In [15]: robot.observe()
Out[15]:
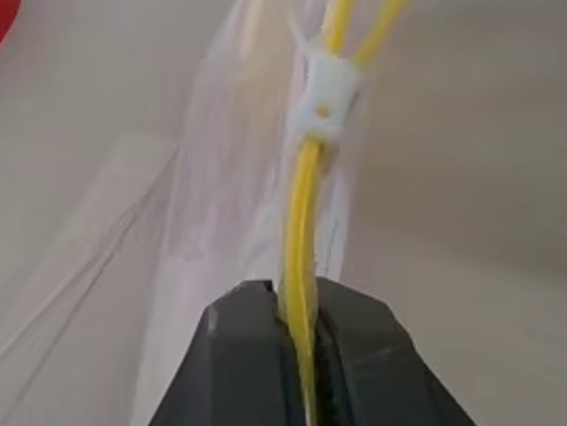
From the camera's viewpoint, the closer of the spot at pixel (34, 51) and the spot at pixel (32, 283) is the spot at pixel (32, 283).
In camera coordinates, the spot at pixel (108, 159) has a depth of 29.6 centimeters.
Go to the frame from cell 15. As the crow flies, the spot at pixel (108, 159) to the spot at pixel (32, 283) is 5.3 centimeters.
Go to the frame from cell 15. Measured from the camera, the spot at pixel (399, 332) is 7.9 centimeters away.
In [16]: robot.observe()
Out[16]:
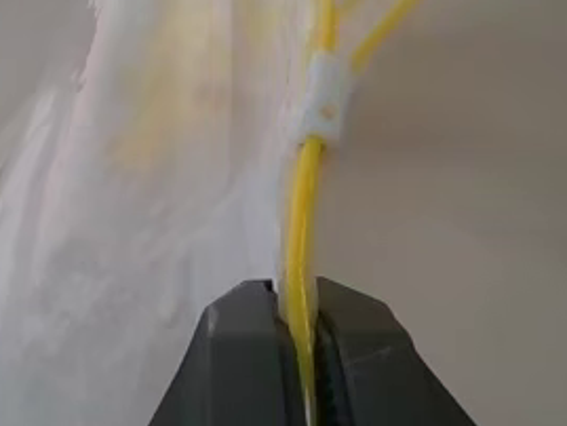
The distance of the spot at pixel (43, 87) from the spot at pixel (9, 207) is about 5.3 centimeters.
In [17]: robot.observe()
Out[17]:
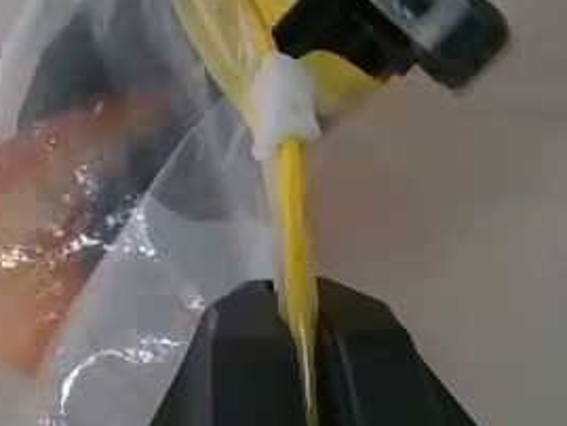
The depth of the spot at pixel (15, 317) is 19.2 centimeters.
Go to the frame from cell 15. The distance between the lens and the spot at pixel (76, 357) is 24.3 centimeters.
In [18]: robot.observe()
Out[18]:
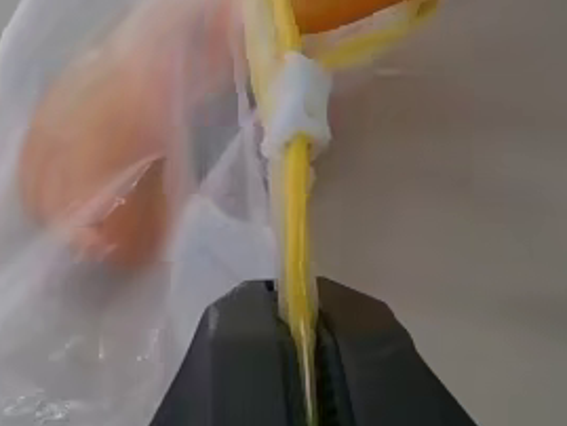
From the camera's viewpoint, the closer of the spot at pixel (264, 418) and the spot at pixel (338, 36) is the spot at pixel (264, 418).
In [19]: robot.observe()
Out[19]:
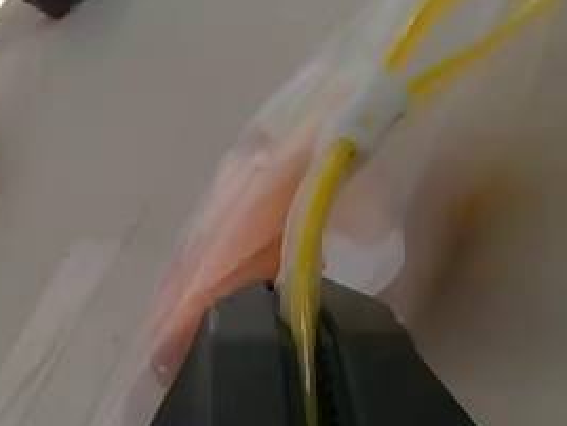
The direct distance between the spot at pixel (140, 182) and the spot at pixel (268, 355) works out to 26.1 centimeters.
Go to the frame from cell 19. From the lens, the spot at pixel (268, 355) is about 7.4 centimeters away.
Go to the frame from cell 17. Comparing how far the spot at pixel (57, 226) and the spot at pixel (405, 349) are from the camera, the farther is the spot at pixel (57, 226).
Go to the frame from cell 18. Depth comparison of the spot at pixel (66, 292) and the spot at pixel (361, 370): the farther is the spot at pixel (66, 292).
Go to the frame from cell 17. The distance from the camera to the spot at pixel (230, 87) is 15.0 centimeters.
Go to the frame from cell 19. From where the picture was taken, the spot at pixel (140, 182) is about 32.8 centimeters away.
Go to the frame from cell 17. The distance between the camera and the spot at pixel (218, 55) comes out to 15.3 centimeters.
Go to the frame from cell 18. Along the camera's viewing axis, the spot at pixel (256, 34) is 11.6 centimeters out.
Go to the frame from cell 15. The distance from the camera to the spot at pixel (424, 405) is 7.0 centimeters.
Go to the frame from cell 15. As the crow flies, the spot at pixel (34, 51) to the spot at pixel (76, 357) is 18.5 centimeters.
